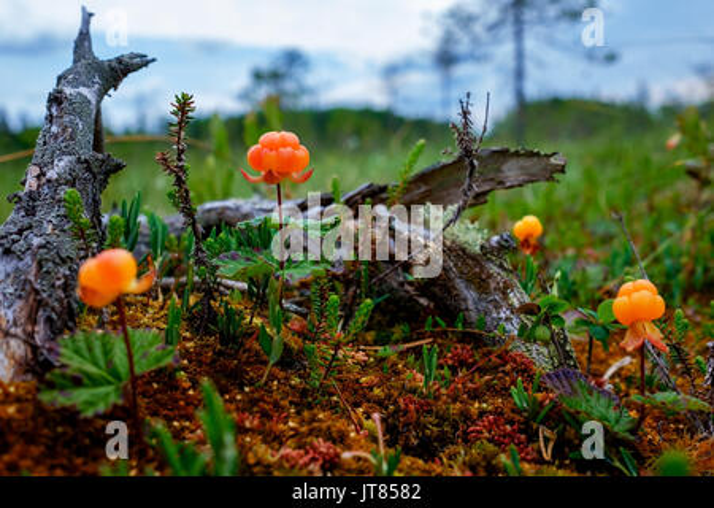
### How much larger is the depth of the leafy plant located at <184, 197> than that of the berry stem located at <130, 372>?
From the viewpoint, the leafy plant located at <184, 197> is farther than the berry stem located at <130, 372> by approximately 3.6cm.

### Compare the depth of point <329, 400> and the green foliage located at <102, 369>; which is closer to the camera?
Of point <329, 400> and the green foliage located at <102, 369>, the shallower in depth is the green foliage located at <102, 369>.

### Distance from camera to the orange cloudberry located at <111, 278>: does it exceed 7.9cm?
yes

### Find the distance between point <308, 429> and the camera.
Point <308, 429> appears at a camera distance of 21.6cm.

